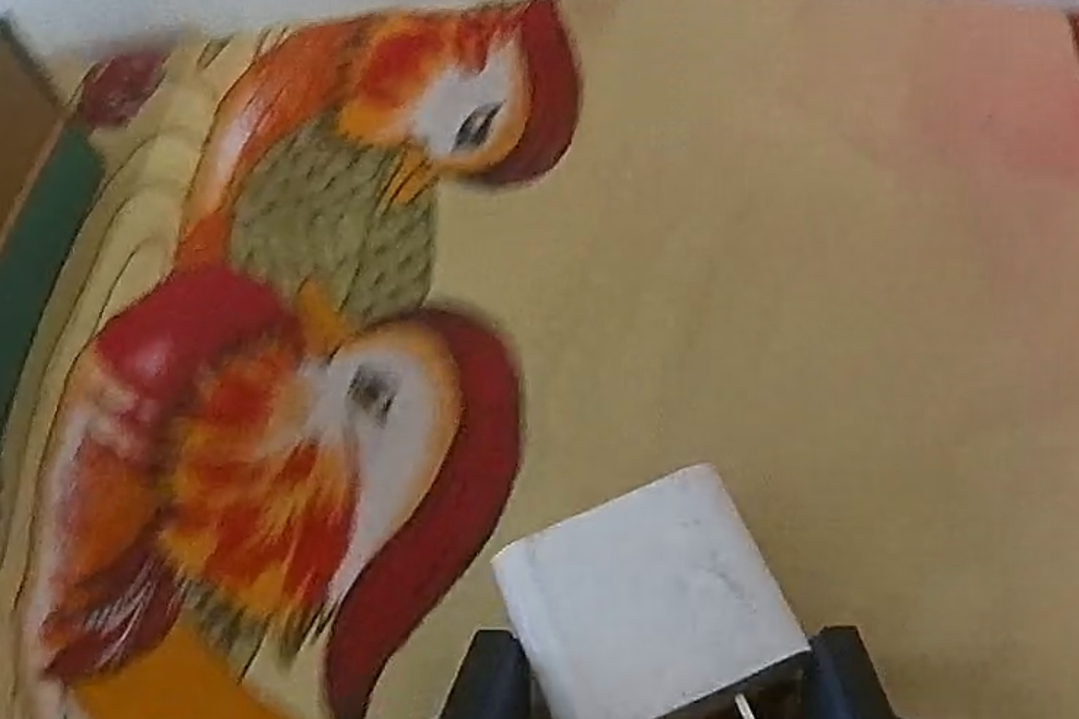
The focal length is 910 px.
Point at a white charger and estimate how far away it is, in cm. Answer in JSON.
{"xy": [645, 611], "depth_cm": 11.8}
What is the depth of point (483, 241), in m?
0.160
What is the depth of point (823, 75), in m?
0.169
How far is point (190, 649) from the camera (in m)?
0.134
